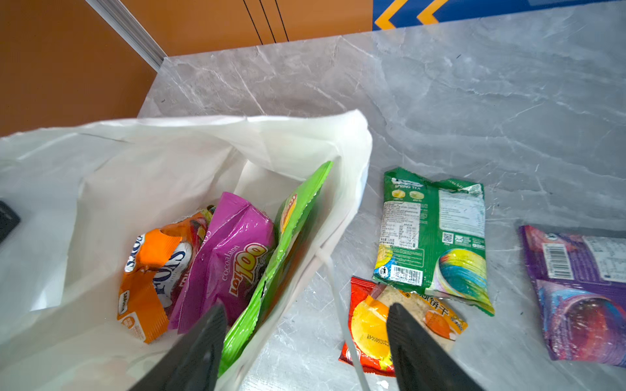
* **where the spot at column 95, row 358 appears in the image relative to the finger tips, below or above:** below
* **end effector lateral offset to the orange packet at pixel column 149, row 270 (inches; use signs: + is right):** -5.9
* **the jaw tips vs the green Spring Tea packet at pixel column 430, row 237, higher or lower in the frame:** lower
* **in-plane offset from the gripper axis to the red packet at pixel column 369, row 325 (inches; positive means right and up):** (3.2, -7.1)
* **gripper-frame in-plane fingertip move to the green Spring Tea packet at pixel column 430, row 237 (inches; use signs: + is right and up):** (6.4, -3.6)
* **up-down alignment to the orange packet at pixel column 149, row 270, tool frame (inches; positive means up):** -3.0
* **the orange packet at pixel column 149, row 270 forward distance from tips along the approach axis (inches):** 3.9
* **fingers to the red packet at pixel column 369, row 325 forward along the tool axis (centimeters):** 11.2
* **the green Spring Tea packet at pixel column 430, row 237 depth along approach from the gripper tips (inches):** 6.4
